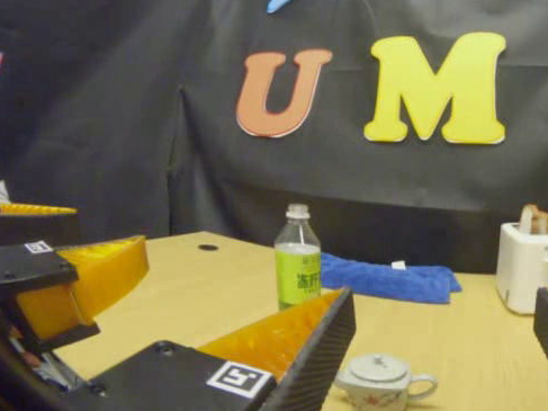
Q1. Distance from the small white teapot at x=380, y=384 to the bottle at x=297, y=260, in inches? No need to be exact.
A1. 8

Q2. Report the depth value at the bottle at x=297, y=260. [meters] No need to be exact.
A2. 0.47

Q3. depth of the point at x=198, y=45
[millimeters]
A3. 1523

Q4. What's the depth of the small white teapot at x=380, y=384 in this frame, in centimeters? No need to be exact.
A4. 29

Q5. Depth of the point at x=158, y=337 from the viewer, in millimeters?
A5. 481

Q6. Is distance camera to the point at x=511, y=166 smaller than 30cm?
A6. no

